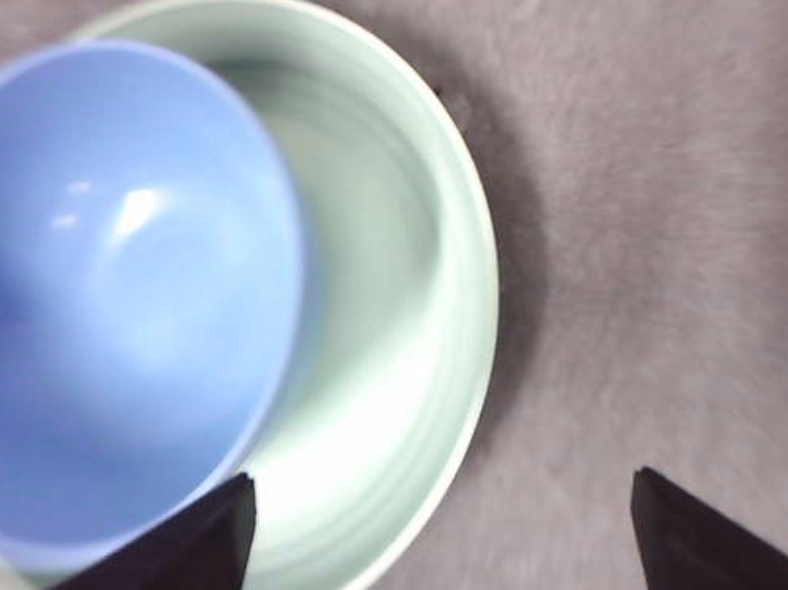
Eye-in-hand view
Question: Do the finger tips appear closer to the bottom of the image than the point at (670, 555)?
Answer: no

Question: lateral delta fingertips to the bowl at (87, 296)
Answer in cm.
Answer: left: 12 centimetres

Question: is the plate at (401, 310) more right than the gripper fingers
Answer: no

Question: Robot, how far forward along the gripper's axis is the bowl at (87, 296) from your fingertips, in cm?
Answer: 13 centimetres

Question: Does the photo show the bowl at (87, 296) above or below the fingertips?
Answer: above

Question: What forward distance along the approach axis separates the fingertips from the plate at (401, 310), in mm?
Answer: 103 millimetres

